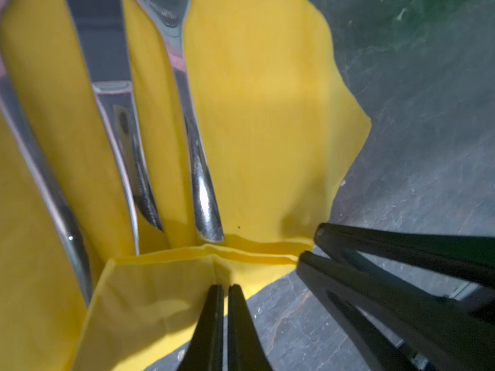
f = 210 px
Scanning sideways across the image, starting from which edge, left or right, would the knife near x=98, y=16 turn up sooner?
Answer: Left.
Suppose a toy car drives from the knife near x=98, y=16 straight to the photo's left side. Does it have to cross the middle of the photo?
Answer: No.
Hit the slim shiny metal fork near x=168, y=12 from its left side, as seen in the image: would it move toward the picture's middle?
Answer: Yes.
